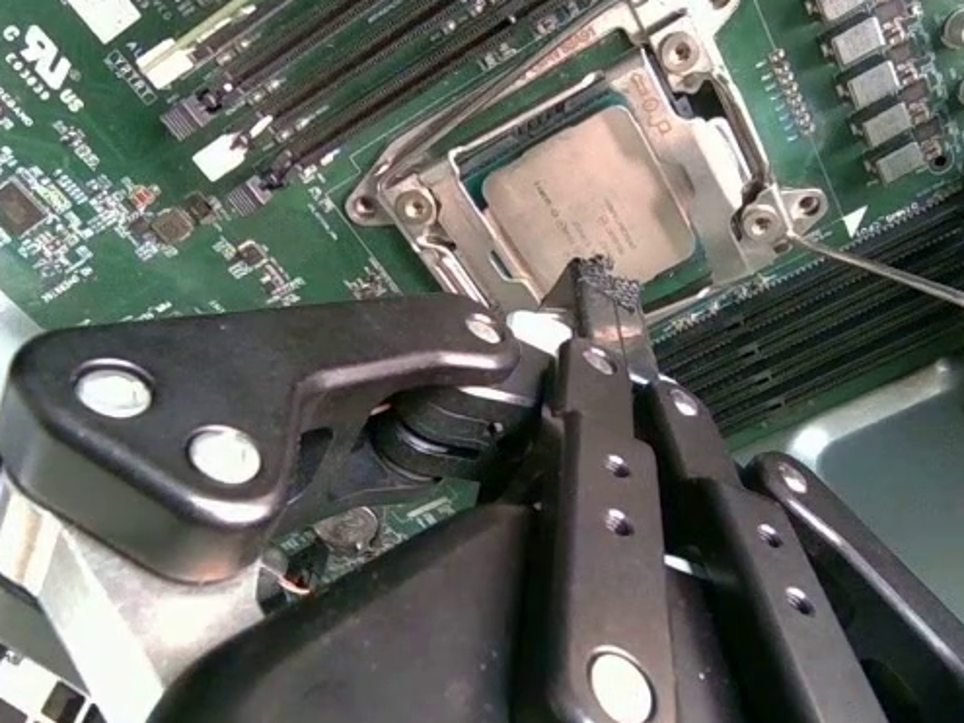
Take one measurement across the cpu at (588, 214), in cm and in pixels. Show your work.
Physical size: about 3.9 cm
Opposite edges: (516, 253), (662, 175)
Size in the image = sqrt((662 - 516)^2 + (253 - 175)^2) = 166 px
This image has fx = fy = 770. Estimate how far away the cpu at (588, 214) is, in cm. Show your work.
Depth = focal length * physical size / size in the image = 770 * 3.9 / 166 = 18.1 cm
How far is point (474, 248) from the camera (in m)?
0.189
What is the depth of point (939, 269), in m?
0.198
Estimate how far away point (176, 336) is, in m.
0.080
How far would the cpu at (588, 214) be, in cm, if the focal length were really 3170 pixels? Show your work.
Depth = focal length * physical size / size in the image = 3170 * 3.9 / 166 = 74.5 cm
